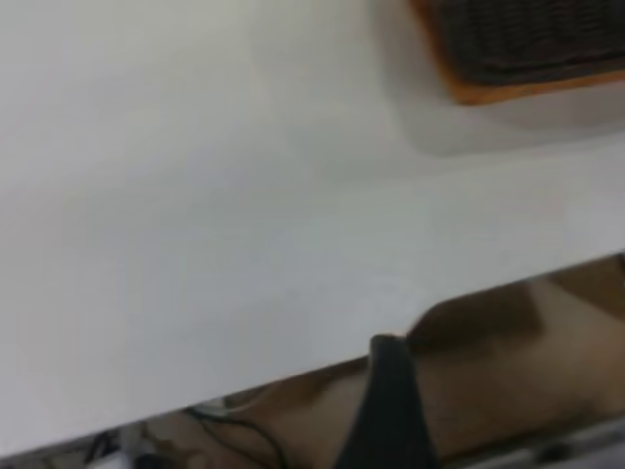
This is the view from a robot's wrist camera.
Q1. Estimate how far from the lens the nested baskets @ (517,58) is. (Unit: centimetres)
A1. 41.4 cm or so.

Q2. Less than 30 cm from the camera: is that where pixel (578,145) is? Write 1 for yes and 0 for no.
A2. 0

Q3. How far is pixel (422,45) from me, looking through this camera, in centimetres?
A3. Roughly 54.9 cm from the viewpoint.

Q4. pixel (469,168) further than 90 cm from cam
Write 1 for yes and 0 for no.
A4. 0

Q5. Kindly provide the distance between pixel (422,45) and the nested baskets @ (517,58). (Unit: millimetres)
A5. Roughly 151 mm in a straight line.

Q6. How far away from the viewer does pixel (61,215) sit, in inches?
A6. It's 20.0 in away.

